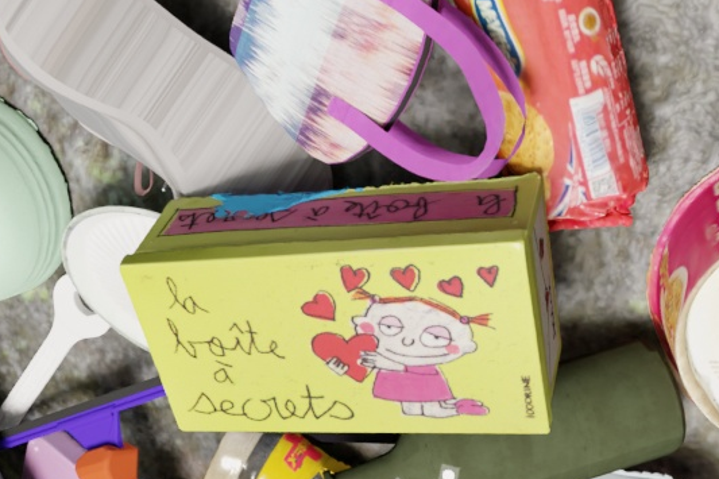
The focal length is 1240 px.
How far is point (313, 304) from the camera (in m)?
0.638
